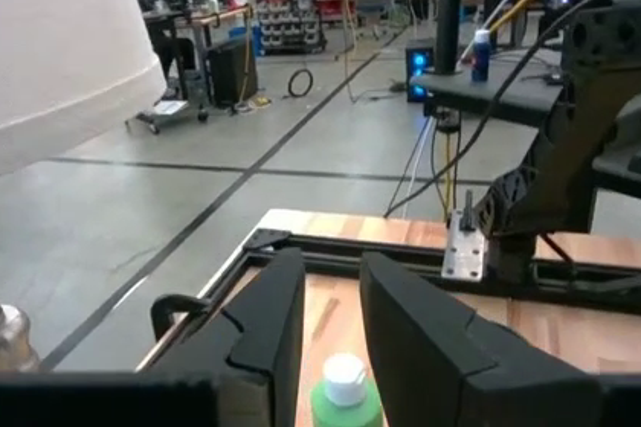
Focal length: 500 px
The forward offset of the green bottle at (345, 406) from the gripper's fingertips along the gripper's pointing direction is 6 inches.
In the plane at right angles to the fingers, the tool must move to align with the green bottle at (345, 406) by 1 inch to the right and 8 inches down.
